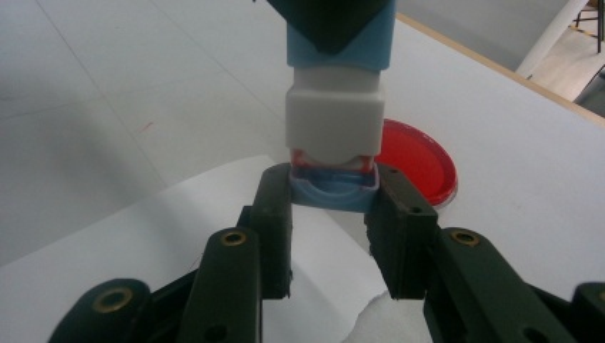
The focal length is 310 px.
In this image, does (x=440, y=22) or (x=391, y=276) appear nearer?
(x=391, y=276)

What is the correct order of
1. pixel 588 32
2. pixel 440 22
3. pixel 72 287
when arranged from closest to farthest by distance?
pixel 72 287, pixel 440 22, pixel 588 32

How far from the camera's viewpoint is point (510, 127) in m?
0.277

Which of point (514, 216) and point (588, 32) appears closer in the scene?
point (514, 216)

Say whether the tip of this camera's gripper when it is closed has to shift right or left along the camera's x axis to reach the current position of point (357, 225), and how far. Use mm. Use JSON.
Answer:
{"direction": "right", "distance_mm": 21}

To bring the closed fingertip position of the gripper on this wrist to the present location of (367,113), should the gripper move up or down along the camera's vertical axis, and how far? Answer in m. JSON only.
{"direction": "up", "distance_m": 0.020}

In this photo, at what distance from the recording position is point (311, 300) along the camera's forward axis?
5.12 inches

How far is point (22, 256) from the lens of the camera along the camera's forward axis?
0.125 meters

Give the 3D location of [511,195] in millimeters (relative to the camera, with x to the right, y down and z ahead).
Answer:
(145, 17, 213)

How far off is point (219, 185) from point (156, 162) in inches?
1.67

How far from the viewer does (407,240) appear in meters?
0.071

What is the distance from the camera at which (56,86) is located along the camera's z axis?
19.9 cm

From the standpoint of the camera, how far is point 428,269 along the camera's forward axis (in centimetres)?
7.2

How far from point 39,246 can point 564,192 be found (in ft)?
1.050

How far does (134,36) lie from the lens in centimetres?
26.0

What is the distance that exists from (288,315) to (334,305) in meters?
0.020

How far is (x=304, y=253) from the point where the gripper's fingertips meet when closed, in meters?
0.046

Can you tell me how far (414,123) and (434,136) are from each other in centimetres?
1.9

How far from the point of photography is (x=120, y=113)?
0.194m

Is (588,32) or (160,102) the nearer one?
(160,102)

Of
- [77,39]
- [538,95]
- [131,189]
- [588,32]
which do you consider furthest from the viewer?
[588,32]

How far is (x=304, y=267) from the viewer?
0.140 metres

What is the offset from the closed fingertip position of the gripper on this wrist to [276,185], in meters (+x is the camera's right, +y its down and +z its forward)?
(-0.016, -0.003, -0.027)

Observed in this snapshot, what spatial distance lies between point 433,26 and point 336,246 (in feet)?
5.658

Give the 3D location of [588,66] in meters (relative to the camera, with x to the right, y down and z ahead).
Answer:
(2.317, -0.844, 2.496)

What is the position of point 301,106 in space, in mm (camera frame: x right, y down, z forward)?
(0, -16, 76)

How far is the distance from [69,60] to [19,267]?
16.4 centimetres
